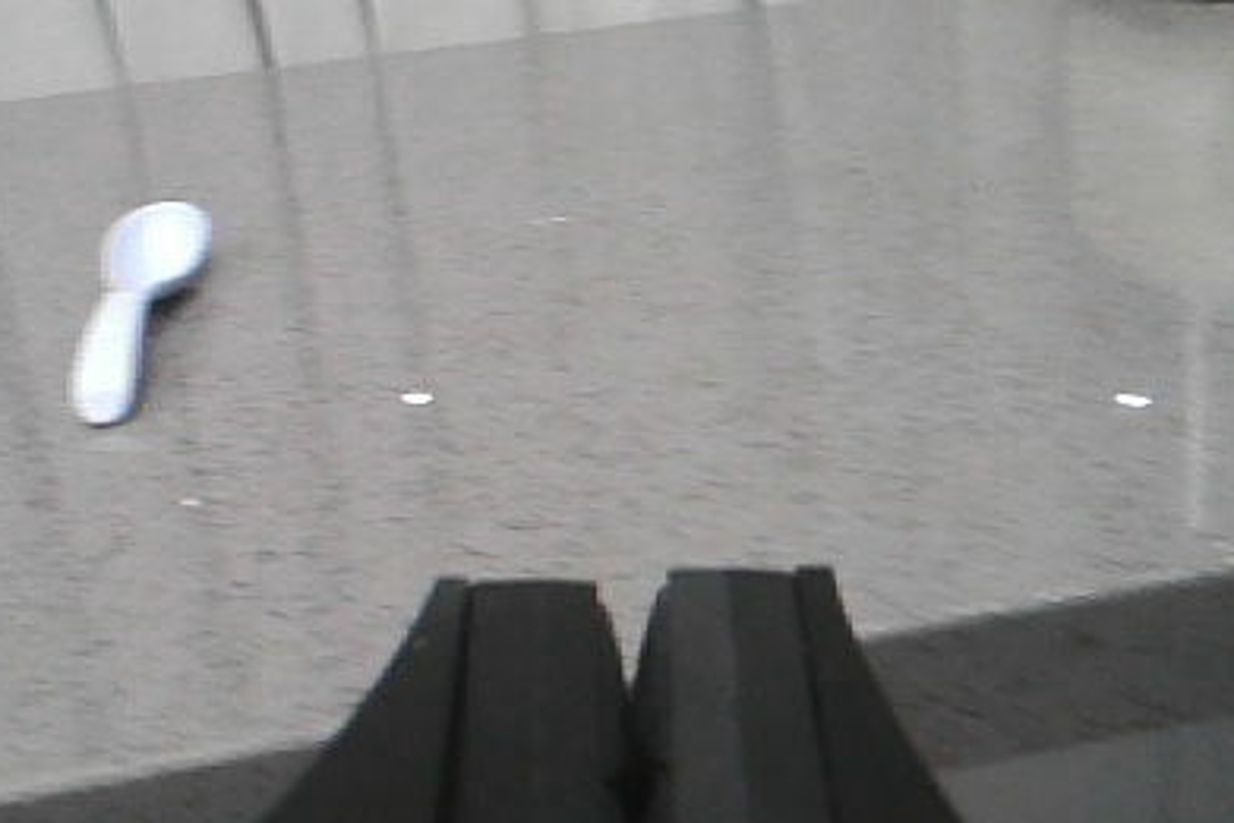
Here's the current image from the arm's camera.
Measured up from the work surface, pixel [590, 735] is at 14.2 centimetres.
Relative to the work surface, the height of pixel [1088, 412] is 0.0 centimetres.
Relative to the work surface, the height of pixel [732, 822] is 14.3 centimetres.
